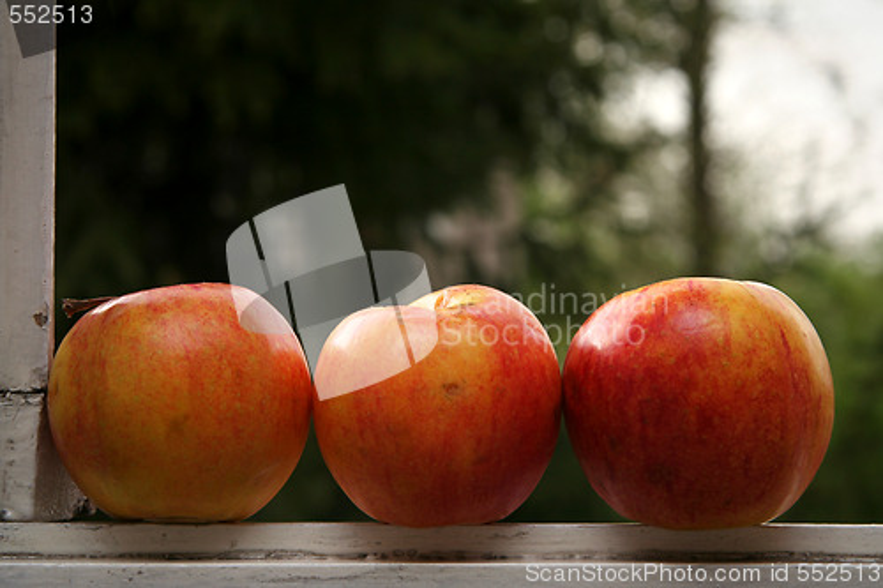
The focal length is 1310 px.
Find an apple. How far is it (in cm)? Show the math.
Position in the image: (182, 405)
Opposite edges: (52, 419), (309, 387)
Size in pixels = √((309 - 52)² + (419 - 387)²) = 259 px
Physical size ≈ 7.3 cm
Distance from the camera = focal length · physical size / size in pixels = 1310 · 7.3 / 259 = 36.9 cm
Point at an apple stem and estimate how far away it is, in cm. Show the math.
Position in the image: (82, 304)
Opposite edges: (62, 309), (117, 297)
Size in pixels = √((117 - 62)² + (309 - 297)²) = 56 px
Physical size ≈ 1.7 cm
Distance from the camera = focal length · physical size / size in pixels = 1310 · 1.7 / 56 = 39.8 cm
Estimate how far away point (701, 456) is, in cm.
36.1
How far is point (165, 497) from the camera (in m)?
0.367
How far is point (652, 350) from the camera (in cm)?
36.6
